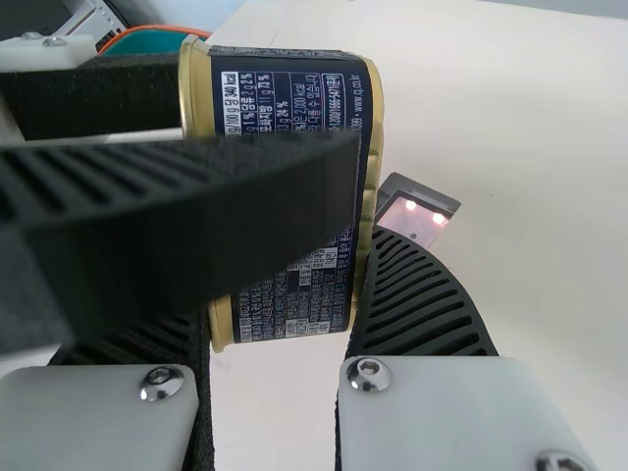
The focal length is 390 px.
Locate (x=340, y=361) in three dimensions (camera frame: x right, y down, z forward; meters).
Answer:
(0.017, 0.085, 0.259)

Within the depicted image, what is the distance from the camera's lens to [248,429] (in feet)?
0.854

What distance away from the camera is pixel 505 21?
345 mm

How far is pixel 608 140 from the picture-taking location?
0.856ft

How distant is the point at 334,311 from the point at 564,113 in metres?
0.272

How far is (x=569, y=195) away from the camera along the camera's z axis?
25.4 cm

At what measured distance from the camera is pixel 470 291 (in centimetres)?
24.9

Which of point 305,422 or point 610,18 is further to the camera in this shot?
point 610,18

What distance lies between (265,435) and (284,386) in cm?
3.3

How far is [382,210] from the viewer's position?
0.993 ft

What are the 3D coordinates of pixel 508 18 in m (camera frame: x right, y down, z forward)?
(0.176, -0.197, 0.345)

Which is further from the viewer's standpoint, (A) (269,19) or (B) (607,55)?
(A) (269,19)

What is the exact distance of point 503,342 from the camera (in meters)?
0.229

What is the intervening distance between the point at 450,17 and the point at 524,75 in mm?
110

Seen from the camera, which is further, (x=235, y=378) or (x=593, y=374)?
(x=235, y=378)

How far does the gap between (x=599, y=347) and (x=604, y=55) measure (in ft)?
0.738

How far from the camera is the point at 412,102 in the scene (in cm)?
34.0

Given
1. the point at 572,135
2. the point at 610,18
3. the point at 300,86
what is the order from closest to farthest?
the point at 300,86 < the point at 572,135 < the point at 610,18

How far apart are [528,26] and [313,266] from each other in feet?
1.158

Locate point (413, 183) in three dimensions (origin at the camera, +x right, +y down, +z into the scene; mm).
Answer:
(77, -40, 302)

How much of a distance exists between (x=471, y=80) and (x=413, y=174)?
4.04 inches

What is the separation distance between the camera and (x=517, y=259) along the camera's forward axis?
0.812 ft

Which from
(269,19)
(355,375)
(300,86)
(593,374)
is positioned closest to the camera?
(355,375)
